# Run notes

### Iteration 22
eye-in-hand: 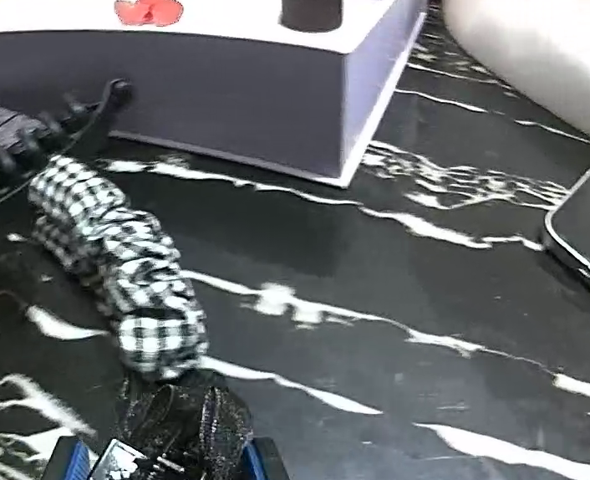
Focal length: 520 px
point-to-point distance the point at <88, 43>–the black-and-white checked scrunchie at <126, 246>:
5 inches
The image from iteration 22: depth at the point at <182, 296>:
5 inches

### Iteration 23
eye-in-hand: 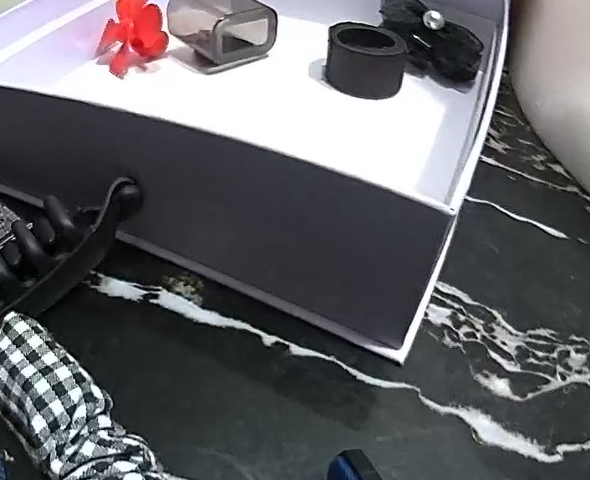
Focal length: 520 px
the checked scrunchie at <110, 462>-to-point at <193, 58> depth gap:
7 inches
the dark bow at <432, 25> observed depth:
10 inches

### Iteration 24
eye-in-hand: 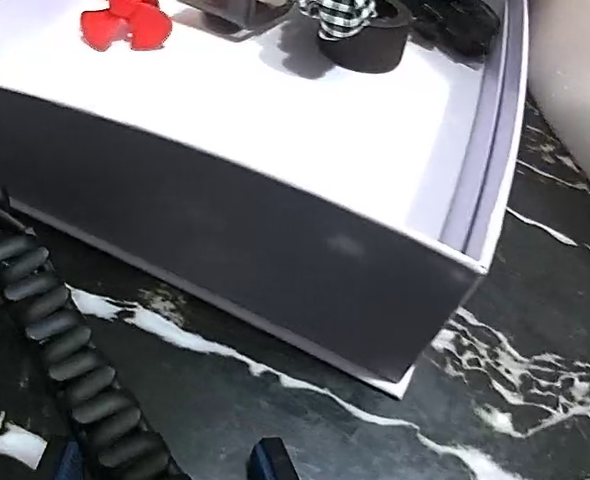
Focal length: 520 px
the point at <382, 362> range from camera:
5 inches
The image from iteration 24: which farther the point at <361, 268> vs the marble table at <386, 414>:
The marble table at <386, 414>

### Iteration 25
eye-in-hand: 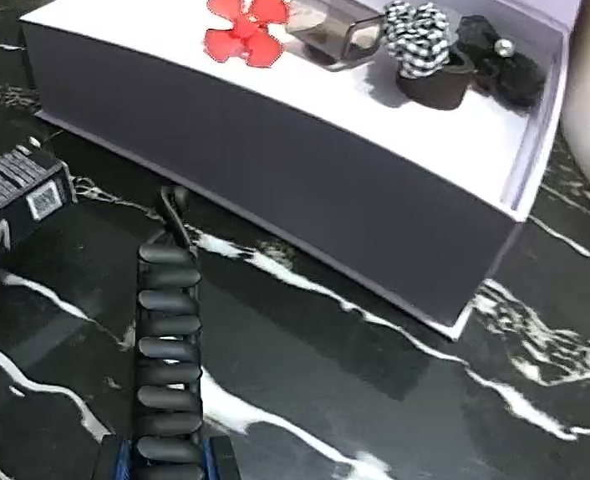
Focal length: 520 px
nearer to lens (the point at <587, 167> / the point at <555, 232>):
The point at <555, 232>
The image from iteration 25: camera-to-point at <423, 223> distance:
6 inches
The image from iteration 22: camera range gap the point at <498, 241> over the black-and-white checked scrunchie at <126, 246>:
2 inches
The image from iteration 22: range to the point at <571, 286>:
7 inches
